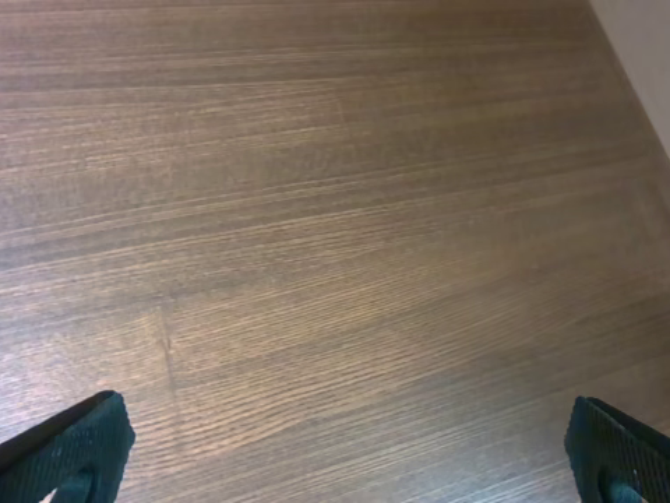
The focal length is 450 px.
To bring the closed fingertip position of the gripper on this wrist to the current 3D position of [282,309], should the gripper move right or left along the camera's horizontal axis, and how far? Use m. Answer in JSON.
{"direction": "left", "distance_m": 0.039}

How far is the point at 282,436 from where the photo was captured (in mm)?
294

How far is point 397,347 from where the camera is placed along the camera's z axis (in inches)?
12.83

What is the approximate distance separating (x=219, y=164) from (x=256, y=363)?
14.7cm

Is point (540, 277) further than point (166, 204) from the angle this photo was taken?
Yes

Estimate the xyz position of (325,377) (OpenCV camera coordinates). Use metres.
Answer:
(-0.006, 0.086, 0.310)

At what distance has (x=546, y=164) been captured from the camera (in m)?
0.401

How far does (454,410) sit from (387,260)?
11.8 centimetres

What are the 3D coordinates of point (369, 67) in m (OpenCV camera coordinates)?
(0.030, -0.159, 0.390)

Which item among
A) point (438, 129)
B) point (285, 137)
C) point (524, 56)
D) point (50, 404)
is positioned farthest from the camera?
point (524, 56)

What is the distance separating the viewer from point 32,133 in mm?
315

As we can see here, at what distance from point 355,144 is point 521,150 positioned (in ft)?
0.506

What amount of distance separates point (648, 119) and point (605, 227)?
0.473 feet

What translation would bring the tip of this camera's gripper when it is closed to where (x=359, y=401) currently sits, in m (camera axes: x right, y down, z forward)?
(0.014, 0.068, 0.215)

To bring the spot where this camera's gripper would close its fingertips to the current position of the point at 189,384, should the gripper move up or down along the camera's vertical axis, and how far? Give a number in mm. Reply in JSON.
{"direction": "down", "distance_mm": 51}

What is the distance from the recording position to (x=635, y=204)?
1.345 ft

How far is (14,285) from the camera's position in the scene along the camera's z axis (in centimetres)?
28.7

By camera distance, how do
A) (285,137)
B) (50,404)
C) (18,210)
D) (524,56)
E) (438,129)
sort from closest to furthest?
(50,404) → (18,210) → (285,137) → (438,129) → (524,56)

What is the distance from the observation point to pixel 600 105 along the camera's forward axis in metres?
0.436

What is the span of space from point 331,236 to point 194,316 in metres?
0.112

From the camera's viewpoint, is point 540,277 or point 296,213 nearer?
point 296,213

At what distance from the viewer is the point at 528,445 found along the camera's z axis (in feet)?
1.066

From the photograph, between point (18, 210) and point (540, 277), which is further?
point (540, 277)

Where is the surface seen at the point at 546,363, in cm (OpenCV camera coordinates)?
(16.5, 8.7, 34.6)

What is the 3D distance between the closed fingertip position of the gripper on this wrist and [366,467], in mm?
232

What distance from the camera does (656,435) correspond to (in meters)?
0.072

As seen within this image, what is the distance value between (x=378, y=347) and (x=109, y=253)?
0.194 metres
